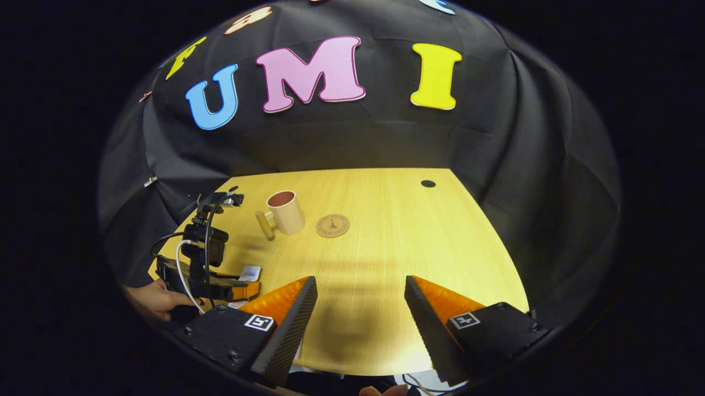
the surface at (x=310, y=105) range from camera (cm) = 50.8
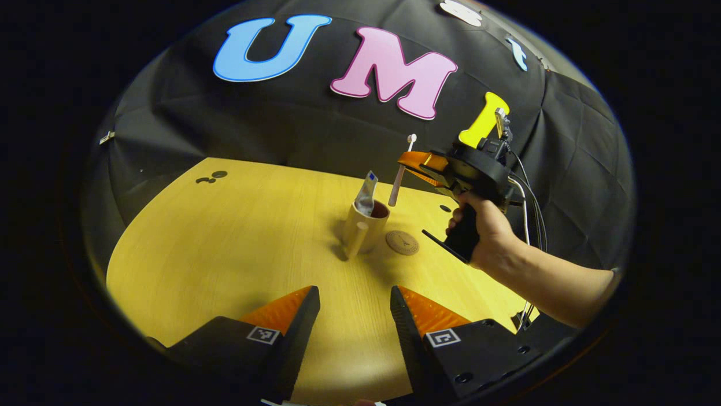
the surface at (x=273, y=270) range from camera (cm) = 27.1
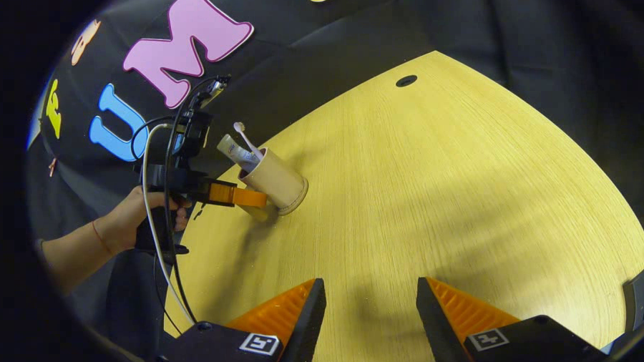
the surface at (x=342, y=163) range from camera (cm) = 40.1
